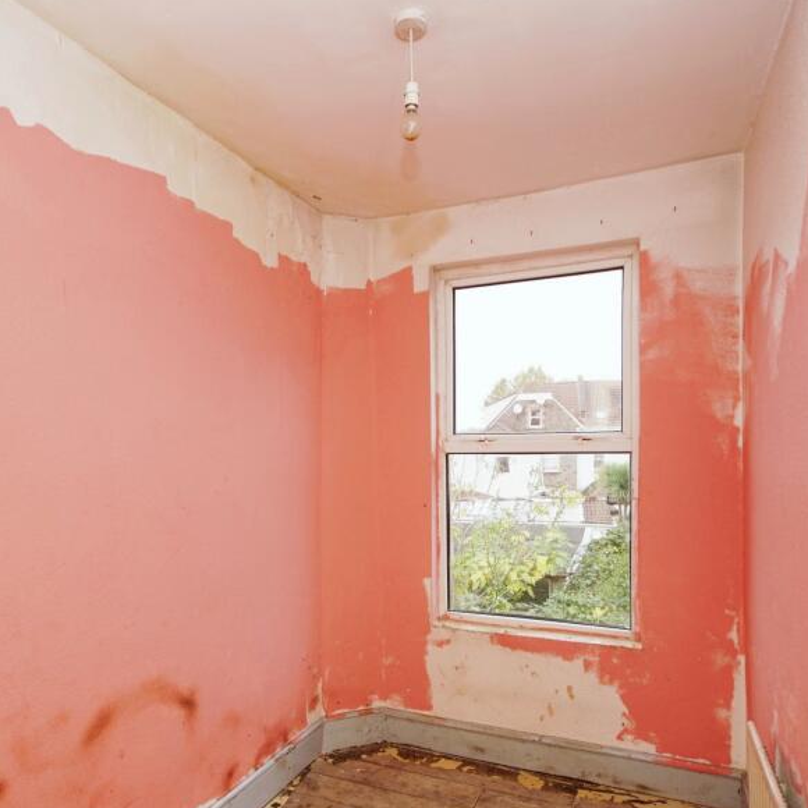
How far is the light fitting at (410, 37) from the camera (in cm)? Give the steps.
Edges: (411, 9), (411, 141)
Actual size ≈ 33.8 cm
Size in the image = 141 − 9 = 132 px
Focal length ≈ 590 px
Depth = focal length × actual size / size in the image = 590 × 33.8 / 132 = 151.1 cm
